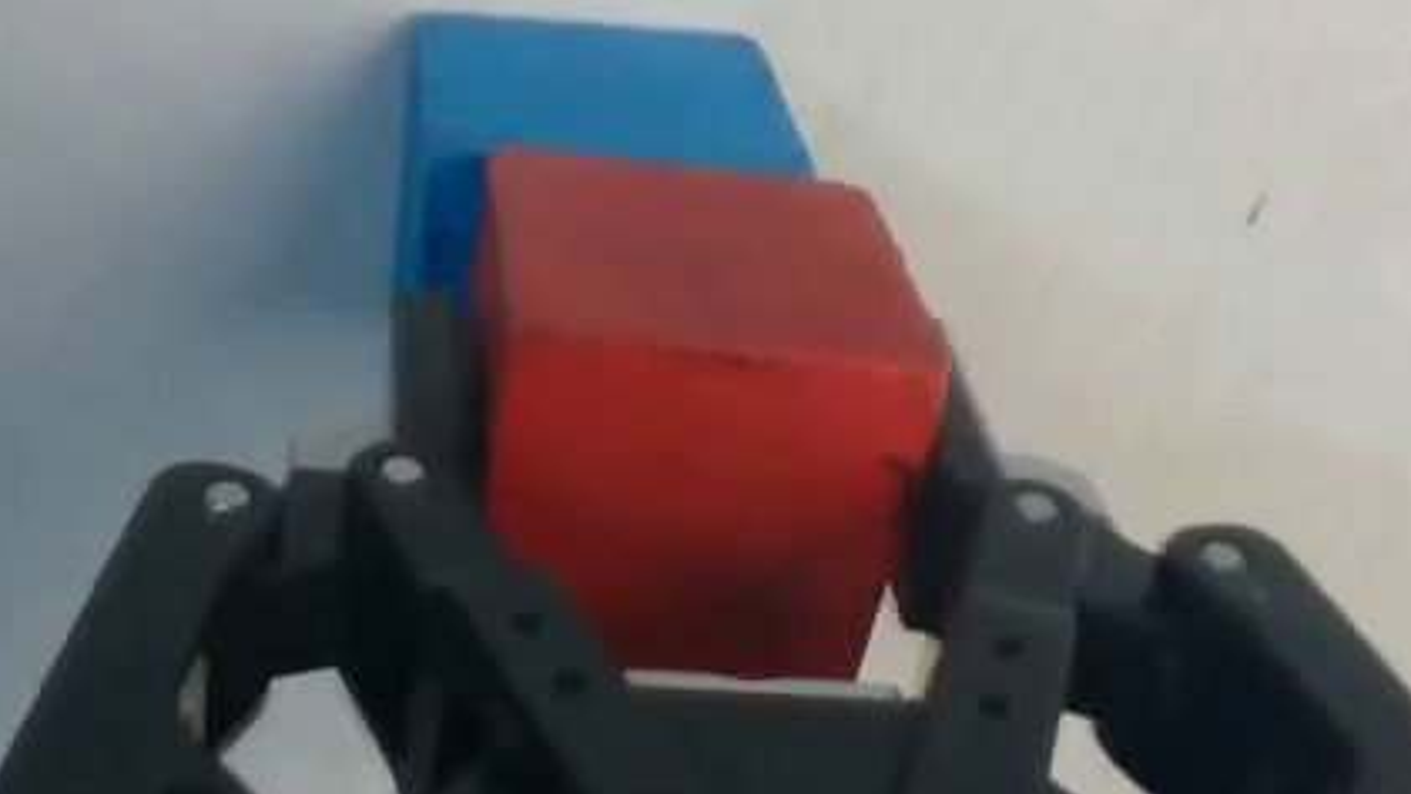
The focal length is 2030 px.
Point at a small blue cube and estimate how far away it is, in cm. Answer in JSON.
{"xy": [494, 85], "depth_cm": 27.4}
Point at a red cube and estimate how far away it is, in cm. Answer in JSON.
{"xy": [718, 346], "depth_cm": 20.8}
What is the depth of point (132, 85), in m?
0.301
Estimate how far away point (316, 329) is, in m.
0.325
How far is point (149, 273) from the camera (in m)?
0.318
